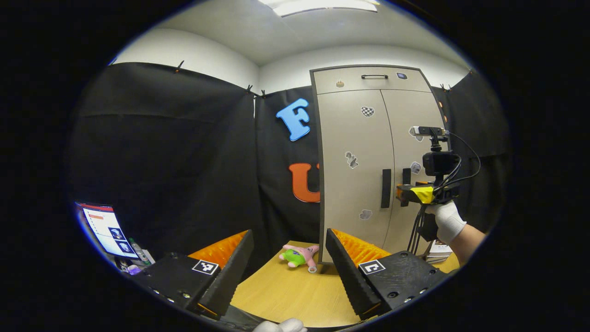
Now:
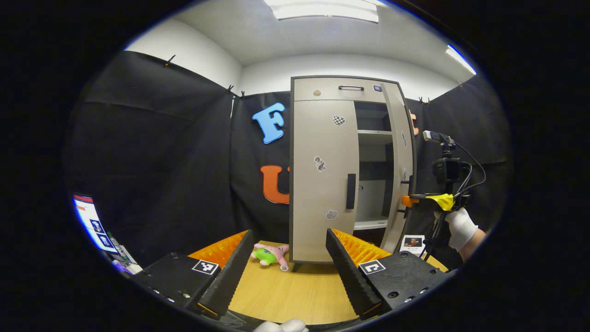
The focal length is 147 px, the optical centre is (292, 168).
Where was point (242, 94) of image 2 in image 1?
[263, 93]
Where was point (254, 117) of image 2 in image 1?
[278, 115]
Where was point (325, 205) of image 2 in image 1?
[359, 205]
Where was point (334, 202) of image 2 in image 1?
[368, 200]
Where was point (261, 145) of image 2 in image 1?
[288, 143]
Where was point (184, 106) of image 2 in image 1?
[203, 109]
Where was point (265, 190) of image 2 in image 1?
[295, 189]
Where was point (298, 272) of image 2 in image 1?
[326, 273]
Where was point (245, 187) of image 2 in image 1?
[275, 187]
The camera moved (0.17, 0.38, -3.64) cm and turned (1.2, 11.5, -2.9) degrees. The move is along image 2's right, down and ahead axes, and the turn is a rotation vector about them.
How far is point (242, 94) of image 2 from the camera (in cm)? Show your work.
Same point in image 1: (263, 93)
Lens distortion: too large to triangulate
Depth ≈ 106.0 cm
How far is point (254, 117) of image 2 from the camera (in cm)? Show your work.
Same point in image 1: (278, 115)
Lens distortion: too large to triangulate
Depth ≈ 103.3 cm
